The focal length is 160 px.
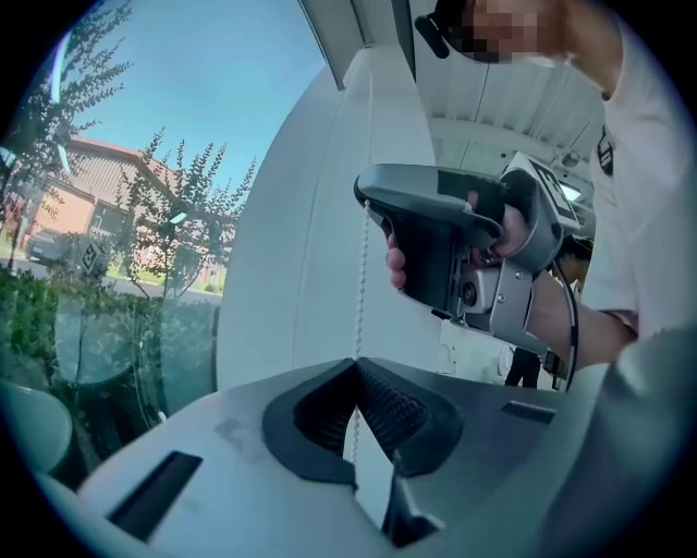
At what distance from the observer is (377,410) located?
0.255 ft

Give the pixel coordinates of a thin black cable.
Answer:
(574,318)

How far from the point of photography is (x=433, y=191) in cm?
8.2

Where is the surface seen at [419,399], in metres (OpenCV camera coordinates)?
(0.028, 0.049, 0.055)

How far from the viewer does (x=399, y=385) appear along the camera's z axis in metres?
0.07

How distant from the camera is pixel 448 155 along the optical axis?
4.381ft

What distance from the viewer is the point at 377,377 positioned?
78mm

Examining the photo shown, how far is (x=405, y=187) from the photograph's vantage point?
89 mm

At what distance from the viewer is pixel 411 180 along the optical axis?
0.09 m

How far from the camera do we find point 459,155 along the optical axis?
1295 millimetres

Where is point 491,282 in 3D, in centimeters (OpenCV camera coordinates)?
(8.8, 0.2, 8.4)
